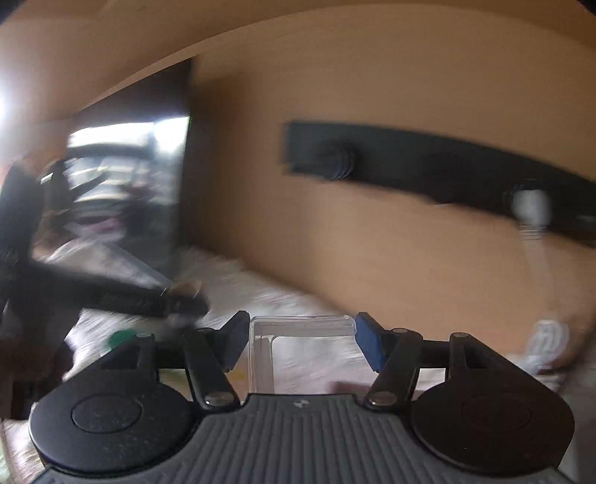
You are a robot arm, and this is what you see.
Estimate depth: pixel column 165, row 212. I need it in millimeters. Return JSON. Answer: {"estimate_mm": 430}
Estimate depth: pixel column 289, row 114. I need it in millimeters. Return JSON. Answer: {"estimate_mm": 405}
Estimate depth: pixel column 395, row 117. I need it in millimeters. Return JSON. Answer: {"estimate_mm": 326}
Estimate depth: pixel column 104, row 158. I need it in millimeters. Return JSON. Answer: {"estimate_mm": 528}
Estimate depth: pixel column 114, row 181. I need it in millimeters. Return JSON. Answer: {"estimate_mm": 514}
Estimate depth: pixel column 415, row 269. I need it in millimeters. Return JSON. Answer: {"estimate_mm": 374}
